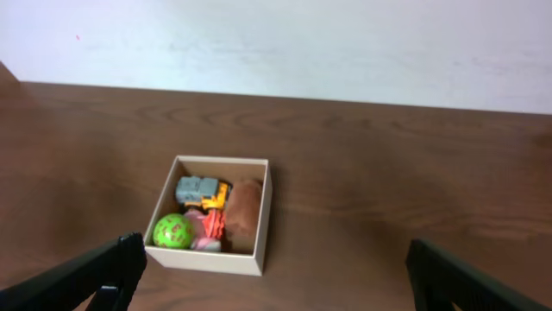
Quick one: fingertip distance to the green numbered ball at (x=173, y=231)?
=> 40.6 cm, roughly.
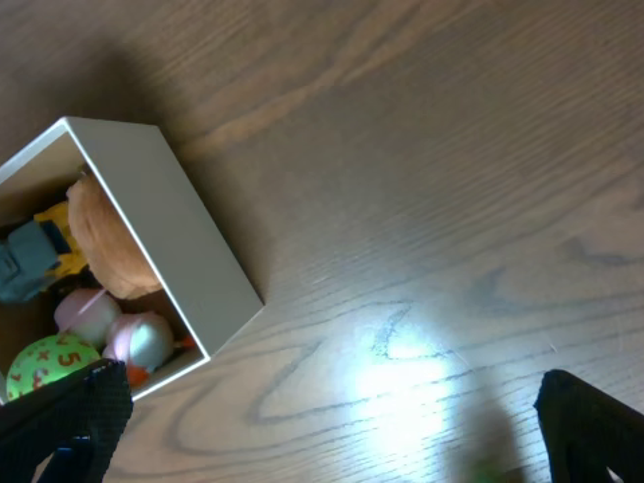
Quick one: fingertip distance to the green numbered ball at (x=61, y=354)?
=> 32.6 cm, roughly.
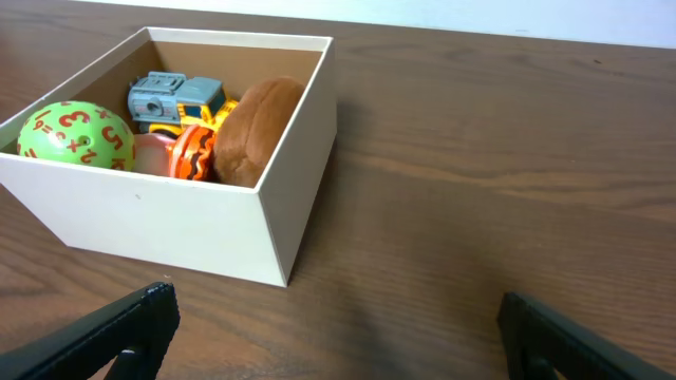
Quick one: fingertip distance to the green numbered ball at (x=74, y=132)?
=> 21.5 cm, roughly.
